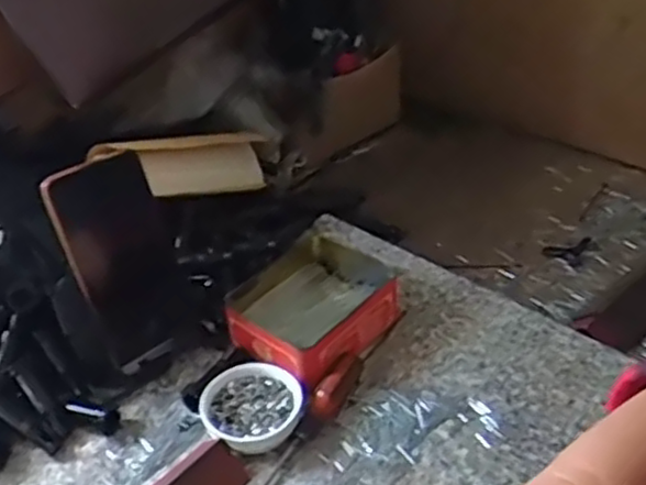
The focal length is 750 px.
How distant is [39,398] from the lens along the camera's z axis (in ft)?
1.880

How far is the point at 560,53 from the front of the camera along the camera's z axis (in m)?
1.045

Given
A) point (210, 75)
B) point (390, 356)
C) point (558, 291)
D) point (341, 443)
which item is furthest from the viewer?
point (210, 75)

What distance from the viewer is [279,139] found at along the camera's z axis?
87.3cm

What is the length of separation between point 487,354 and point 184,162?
0.343 metres

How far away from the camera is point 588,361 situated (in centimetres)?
60.0

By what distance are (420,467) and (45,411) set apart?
28.4 centimetres

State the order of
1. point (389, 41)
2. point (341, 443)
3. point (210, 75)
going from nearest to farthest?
point (341, 443) < point (210, 75) < point (389, 41)

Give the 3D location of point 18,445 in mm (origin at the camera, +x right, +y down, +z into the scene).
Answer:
(-230, 153, 566)

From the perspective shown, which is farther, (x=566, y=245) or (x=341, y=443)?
(x=566, y=245)

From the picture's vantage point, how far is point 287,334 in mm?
650

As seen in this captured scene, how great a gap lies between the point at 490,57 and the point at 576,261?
512 mm

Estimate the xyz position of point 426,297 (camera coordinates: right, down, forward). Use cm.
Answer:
(9.4, 5.0, 67.9)

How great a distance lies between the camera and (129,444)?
56.6cm

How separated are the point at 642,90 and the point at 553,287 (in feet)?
1.579

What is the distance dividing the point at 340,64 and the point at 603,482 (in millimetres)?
677

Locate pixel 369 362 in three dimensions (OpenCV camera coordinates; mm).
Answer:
(38, 99, 620)

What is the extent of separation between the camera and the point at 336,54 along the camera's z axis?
87.9cm

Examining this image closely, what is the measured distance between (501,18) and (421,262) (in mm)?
466

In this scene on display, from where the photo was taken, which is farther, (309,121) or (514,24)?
(514,24)

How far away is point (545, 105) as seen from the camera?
1.197 metres

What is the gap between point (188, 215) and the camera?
0.729 meters

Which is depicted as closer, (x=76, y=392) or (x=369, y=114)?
(x=76, y=392)
